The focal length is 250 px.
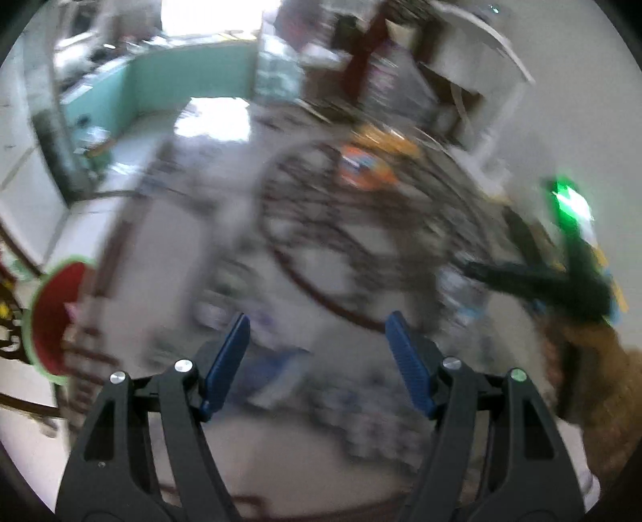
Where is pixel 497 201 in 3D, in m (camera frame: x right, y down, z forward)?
(0.484, -0.136, 0.534)

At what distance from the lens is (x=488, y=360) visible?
0.27 meters

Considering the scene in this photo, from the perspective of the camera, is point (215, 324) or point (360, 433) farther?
point (215, 324)

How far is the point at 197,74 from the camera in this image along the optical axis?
176.3 centimetres

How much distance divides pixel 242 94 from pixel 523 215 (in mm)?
2566

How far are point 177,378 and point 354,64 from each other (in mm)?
1141

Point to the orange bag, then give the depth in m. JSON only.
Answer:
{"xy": [365, 169], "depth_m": 0.359}

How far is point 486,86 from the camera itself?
54.5 cm

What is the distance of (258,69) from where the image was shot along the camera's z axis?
872 millimetres

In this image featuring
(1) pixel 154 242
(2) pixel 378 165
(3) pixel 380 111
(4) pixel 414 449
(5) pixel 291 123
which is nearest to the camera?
(4) pixel 414 449

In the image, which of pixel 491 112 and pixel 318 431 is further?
pixel 491 112

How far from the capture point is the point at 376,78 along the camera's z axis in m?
0.45

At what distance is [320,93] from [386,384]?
116.0cm

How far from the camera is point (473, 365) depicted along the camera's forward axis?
0.26m

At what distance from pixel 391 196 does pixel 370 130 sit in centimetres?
19.1

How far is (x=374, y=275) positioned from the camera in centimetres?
31.6

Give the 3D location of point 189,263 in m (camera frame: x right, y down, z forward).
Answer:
(-0.159, 0.014, 0.273)

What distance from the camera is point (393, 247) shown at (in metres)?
0.35
